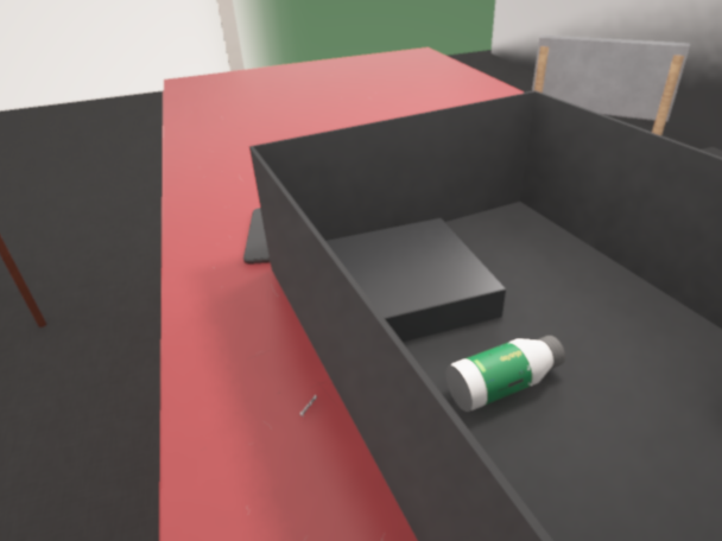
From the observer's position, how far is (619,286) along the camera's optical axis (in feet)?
1.993

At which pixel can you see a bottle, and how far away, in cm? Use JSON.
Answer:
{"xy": [502, 370], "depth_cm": 45.3}

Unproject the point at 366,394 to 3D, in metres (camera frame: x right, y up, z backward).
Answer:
(0.004, -0.096, -0.399)

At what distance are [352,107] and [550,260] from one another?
73.8 centimetres

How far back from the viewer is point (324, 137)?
610 millimetres

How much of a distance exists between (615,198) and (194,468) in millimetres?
549

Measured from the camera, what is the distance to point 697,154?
0.513 m

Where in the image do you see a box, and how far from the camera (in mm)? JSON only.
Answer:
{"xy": [422, 278], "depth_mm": 573}

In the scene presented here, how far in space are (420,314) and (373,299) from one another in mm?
53

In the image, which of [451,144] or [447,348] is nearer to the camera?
[447,348]

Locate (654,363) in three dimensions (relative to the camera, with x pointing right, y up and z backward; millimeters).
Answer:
(289, -92, -504)

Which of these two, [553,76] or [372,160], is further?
[553,76]

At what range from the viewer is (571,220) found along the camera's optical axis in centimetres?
70.1

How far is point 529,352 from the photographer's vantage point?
1.528 ft

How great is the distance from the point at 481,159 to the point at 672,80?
1140mm

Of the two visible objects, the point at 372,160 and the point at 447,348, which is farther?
the point at 372,160

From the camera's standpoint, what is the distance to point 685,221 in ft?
1.785

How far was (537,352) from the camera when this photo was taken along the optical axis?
1.534ft

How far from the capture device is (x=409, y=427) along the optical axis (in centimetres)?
32.3
